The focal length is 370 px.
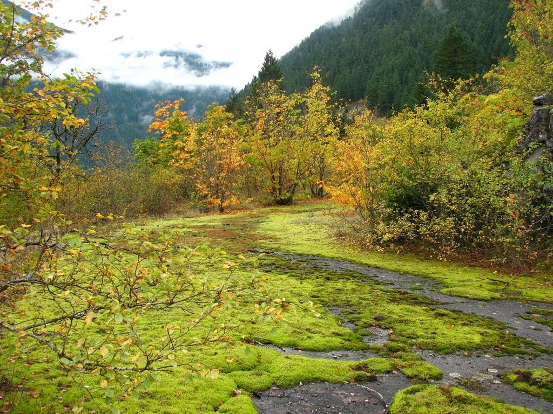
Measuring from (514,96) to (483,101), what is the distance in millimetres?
1920

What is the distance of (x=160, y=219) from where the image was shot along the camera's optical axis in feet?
63.1

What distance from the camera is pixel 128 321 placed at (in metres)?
2.36

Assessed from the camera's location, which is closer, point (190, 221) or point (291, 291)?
point (291, 291)

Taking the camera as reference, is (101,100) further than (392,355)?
Yes

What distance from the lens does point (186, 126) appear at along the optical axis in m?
30.8

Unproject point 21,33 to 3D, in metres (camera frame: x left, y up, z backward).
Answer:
(2.27, 1.55, -3.32)

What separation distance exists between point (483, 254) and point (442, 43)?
49.6 m

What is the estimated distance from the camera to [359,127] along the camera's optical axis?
14773mm

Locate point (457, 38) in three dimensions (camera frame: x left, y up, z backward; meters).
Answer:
(-24.05, 22.46, -49.62)

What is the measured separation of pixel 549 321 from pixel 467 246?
4.40 metres

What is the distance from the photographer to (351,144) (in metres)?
13.4

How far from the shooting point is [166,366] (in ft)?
7.89

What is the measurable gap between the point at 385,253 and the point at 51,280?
407 inches

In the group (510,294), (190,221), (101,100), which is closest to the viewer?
(510,294)

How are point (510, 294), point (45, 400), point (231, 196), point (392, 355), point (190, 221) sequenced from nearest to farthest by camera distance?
point (45, 400) < point (392, 355) < point (510, 294) < point (190, 221) < point (231, 196)

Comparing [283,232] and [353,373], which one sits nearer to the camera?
[353,373]

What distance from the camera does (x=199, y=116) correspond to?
35.3 metres

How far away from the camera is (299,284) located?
8.32m

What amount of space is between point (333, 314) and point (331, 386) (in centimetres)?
242

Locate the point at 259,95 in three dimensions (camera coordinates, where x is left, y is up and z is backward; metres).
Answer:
(1.54, 10.09, -33.72)

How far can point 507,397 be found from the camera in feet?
13.2

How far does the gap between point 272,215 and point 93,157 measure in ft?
31.8
